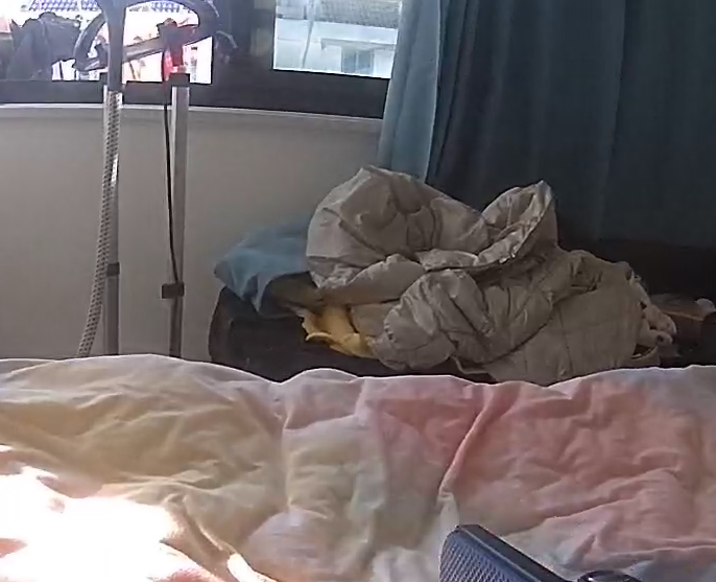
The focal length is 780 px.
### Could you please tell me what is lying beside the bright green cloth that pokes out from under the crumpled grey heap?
The cloth poking out from under the grey heap is actually yellow rather than bright green, and a blue cloth lies beside it.

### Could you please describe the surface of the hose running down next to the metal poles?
Ribbed, with closely spaced ridges

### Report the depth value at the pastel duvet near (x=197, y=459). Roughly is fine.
The pastel duvet near (x=197, y=459) sits about 2 feet away.

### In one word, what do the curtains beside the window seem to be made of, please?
Fabric

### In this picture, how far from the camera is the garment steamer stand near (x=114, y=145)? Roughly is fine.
Close to 5 feet.

